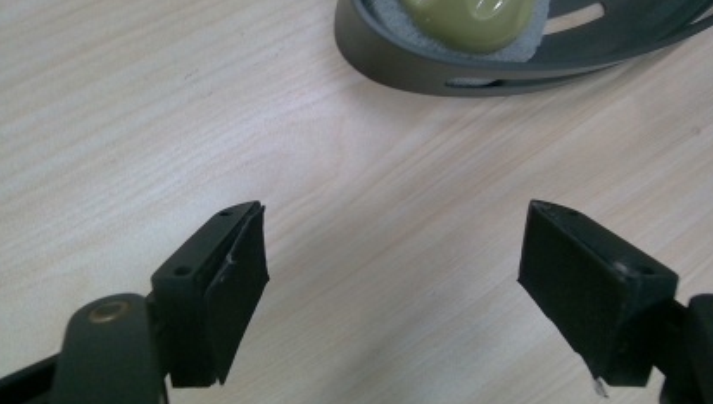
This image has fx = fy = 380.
How far does the camera sit from pixel 130,225 (mm)?
=> 155mm.
Depth estimate for the tray wall at 397,66, please. Report lengths in mm.
=> 149mm.
Determine the distance from the tray wall at 397,66 to pixel 44,16. Report lengths in mm.
=> 143mm.
